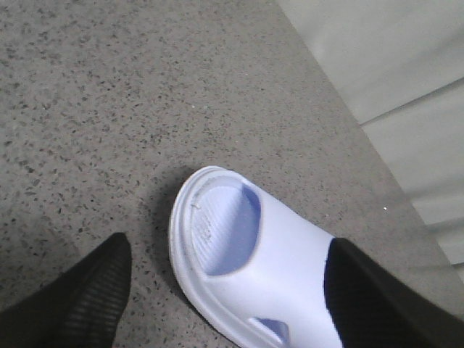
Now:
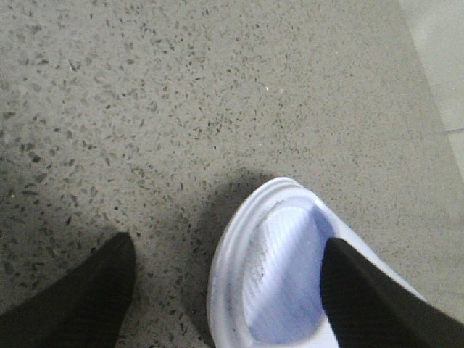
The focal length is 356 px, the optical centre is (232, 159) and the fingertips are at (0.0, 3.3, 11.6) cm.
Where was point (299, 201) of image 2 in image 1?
[228, 180]
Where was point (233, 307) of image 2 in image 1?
[187, 251]
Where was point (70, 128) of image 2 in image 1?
[50, 148]
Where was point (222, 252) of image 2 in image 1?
[173, 216]
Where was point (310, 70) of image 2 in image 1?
[226, 89]
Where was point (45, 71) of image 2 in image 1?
[27, 112]
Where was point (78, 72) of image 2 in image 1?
[49, 110]
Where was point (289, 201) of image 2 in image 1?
[219, 179]
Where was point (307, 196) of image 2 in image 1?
[233, 176]
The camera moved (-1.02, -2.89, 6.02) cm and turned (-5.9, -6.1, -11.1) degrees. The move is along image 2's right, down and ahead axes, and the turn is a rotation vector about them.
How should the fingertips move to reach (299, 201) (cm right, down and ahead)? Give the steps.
Same point in image 1: (228, 180)
Lens distortion: small
Corrected for the turn = (228, 180) rotated by (5.9, 6.1, 11.1) degrees = (265, 146)
Parallax in y = 146 - 201 = -55 px
Pixels from centre = 146 - 159 = -13 px
Depth = (focal length × move down - pixels from centre × move ahead) / parallax = (356 × (-2.89) - (-13) × 6.02) / (-55) = (-1028.84 - (-78.26)) / (-55) = -950.58 / (-55) = 17.3 cm
Right of the camera = (x - centre x) × depth / focal length = (299 - 232) × 17.3 / 356 = 3.3 cm
Down from the camera = (y - centre y) × depth / focal length = (201 - 159) × 17.3 / 356 = 2.0 cm
From the fingertips = (right, down, depth) - fingertips = (3.3, 2.0, 17.3) - (0.0, 3.3, 11.6) = (3.3, -1.3, 5.7) cm
Between the fingers? no
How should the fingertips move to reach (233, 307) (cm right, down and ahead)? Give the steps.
Same point in image 1: (187, 251)
Lens distortion: small
Corrected for the turn = (187, 251) rotated by (5.9, 6.1, 11.1) degrees = (213, 206)
Parallax in y = 206 - 307 = -101 px
Pixels from centre = 206 - 159 = 47 px
Depth = (focal length × move down - pixels from centre × move ahead) / parallax = (356 × (-2.89) - 47 × 6.02) / (-101) = (-1028.84 - 282.94) / (-101) = -1311.78 / (-101) = 13.0 cm
Right of the camera = (x - centre x) × depth / focal length = (233 - 232) × 13.0 / 356 = 0.0 cm
Down from the camera = (y - centre y) × depth / focal length = (307 - 159) × 13.0 / 356 = 5.4 cm
From the fingertips = (right, down, depth) - fingertips = (0.0, 5.4, 13.0) - (0.0, 3.3, 11.6) = (0.0, 2.1, 1.4) cm
Between the fingers? no
